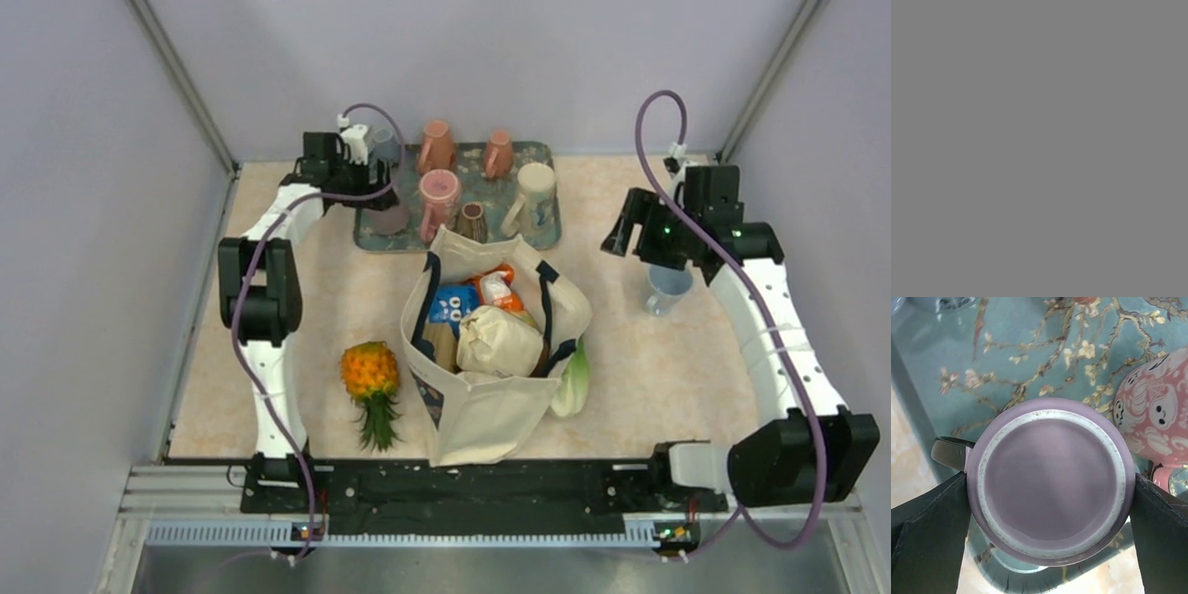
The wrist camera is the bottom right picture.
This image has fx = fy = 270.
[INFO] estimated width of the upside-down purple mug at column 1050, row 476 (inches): 3.1
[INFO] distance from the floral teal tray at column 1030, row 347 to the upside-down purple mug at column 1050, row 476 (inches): 5.1
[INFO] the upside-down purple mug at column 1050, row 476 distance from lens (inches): 5.1
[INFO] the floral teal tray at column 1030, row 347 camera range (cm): 21.7
